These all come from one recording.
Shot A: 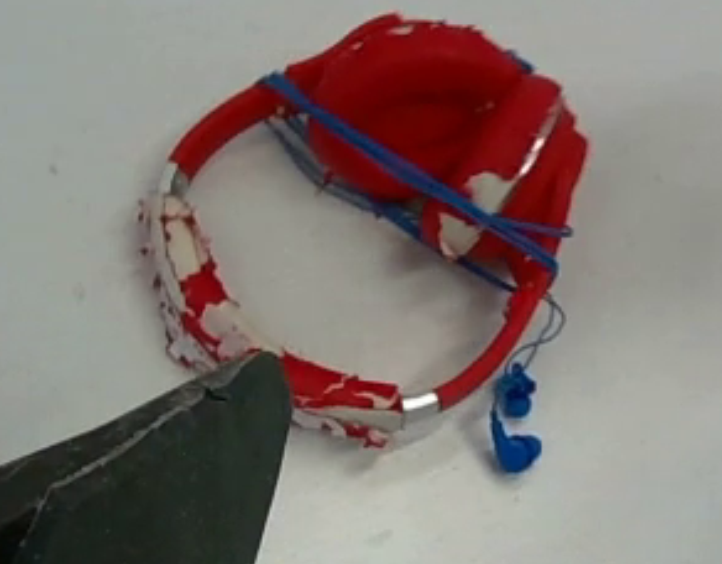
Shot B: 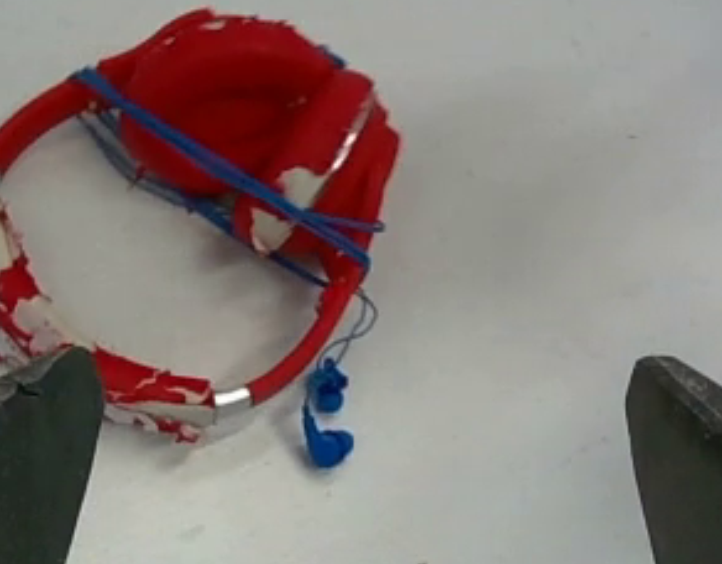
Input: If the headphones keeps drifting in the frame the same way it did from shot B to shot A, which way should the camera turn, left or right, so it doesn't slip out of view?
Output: Right.
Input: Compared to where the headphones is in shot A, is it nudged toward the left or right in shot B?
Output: Left.
